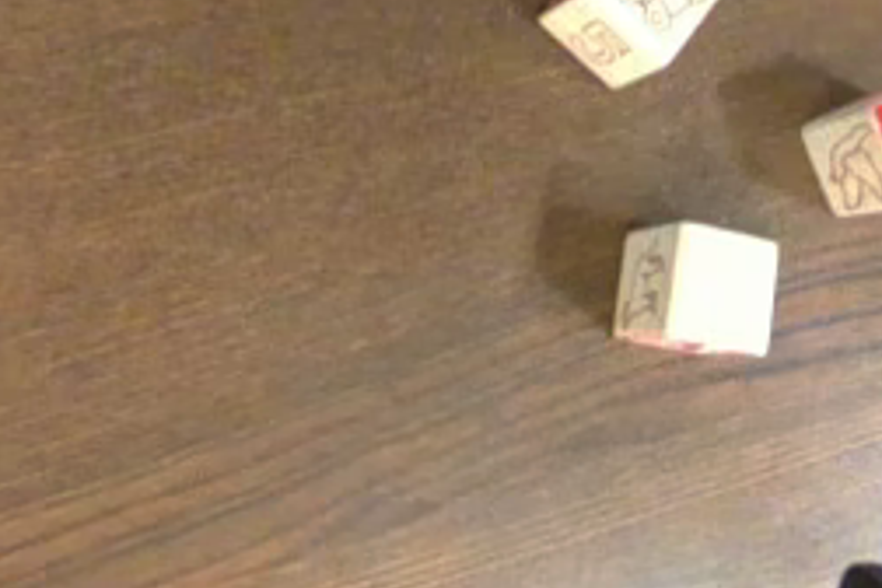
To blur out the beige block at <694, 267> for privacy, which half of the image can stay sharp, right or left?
left
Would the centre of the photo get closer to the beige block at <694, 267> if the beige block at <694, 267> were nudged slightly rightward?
no
